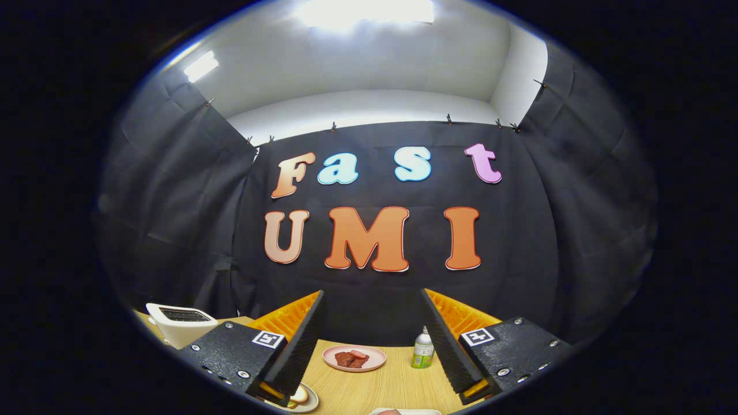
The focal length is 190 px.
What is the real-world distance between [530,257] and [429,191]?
621 mm

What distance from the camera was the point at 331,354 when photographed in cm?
45.9

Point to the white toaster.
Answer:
(179, 323)

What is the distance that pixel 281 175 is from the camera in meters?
1.133

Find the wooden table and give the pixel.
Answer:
(369, 387)

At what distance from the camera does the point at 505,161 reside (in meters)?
0.845

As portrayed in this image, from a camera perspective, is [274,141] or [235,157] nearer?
[235,157]

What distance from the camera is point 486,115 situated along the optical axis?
1.331 metres

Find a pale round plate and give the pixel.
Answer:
[313, 402]

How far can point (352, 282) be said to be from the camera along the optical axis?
2.515ft

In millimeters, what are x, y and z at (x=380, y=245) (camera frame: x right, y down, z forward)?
(24, 147, 797)

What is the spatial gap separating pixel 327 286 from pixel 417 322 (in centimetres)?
43.4

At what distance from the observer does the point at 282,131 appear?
1.508 metres

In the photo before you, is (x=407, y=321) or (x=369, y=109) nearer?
(x=407, y=321)

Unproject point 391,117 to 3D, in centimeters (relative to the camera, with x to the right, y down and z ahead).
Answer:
(14.6, -95.6, 140.8)

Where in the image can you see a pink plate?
(353,358)

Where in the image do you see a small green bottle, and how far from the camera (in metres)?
(423,349), 0.362 metres

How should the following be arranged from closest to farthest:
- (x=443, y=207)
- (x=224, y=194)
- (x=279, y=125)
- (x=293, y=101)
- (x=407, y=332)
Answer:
1. (x=407, y=332)
2. (x=443, y=207)
3. (x=224, y=194)
4. (x=279, y=125)
5. (x=293, y=101)

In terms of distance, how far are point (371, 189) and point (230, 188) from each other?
1.036 m

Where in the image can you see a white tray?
(413,412)

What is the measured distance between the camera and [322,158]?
1.102 m

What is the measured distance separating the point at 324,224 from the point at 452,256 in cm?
61.5

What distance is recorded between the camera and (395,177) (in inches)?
36.54
